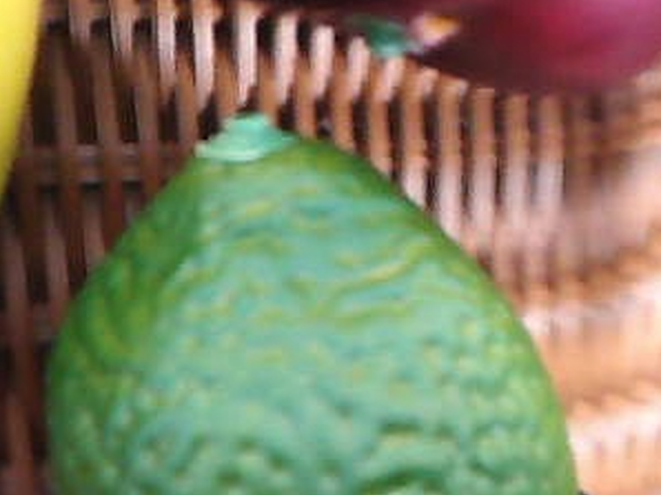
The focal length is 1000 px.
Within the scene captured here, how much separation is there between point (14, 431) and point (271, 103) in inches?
2.35

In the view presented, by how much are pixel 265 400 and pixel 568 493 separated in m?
0.03

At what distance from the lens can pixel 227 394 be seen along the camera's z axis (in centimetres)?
8.0

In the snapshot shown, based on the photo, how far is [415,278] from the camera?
8.7 cm

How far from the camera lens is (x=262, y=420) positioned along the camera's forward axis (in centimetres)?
7.8

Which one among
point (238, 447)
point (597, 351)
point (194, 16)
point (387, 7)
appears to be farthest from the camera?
point (597, 351)

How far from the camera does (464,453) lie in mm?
80

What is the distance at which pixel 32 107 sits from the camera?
137 mm

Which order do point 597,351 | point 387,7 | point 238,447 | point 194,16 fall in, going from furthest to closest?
point 597,351
point 194,16
point 387,7
point 238,447

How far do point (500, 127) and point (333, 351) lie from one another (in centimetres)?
8.0

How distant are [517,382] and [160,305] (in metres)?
0.03

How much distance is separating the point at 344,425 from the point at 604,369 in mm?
94

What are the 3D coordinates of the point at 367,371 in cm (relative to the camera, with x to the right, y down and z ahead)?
(0.3, 1.0, 8.0)

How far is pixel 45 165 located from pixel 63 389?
0.06 meters

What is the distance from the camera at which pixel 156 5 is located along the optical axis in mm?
138

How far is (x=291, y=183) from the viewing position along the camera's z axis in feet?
0.30

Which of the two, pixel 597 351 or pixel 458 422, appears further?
pixel 597 351

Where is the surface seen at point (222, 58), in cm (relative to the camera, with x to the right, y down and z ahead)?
(-1.5, -2.6, 14.2)

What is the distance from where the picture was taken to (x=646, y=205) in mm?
158

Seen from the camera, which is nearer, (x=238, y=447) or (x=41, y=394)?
(x=238, y=447)

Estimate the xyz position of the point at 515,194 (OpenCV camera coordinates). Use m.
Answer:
(0.028, -0.008, 0.154)

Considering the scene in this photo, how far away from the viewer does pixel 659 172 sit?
157 mm

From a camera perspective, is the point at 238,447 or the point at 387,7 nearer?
the point at 238,447
